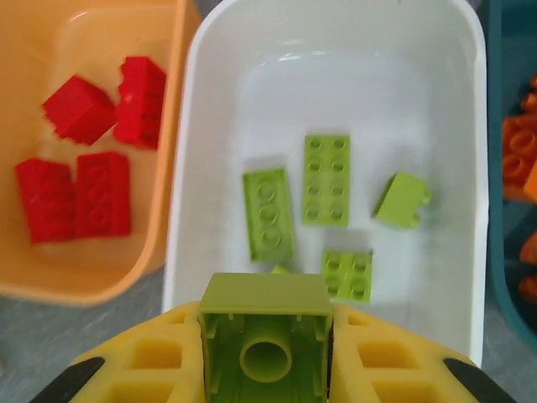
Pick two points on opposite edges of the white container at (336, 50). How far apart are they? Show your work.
Real size ≈ 16.3 cm
Edge pixels: (176, 157), (486, 184)
Size in pixels = √((486 − 176)² + (184 − 157)²) = 311 px
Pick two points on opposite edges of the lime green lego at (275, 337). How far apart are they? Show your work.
Real size ≈ 2.8 cm
Edge pixels: (201, 337), (331, 337)
Size in pixels = 331 − 201 = 130 px
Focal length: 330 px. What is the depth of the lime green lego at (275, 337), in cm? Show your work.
Distance = focal length × real size ÷ size in pixels = 330 × 2.8 ÷ 130 = 7.1 cm
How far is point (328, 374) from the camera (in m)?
0.068
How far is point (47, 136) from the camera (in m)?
0.277
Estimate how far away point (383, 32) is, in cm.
21.6
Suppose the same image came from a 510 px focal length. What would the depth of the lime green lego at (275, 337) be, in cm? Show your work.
Distance = focal length × real size ÷ size in pixels = 510 × 2.8 ÷ 130 = 11.0 cm
